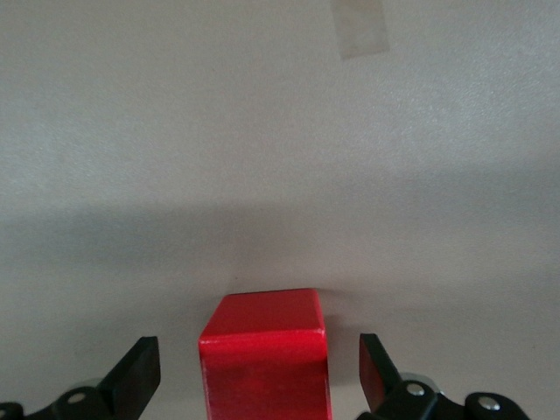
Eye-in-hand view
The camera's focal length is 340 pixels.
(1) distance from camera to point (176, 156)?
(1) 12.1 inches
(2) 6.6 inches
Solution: (2)
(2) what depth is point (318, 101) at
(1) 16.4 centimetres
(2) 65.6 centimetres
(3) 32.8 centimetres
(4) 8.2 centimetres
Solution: (1)
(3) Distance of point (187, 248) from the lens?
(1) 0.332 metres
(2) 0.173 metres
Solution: (2)
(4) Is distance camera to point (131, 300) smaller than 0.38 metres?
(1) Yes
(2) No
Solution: (1)
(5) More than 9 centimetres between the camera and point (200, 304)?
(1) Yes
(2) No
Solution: (1)
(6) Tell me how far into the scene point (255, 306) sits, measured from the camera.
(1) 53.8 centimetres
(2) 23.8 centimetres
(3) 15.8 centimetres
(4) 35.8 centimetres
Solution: (3)
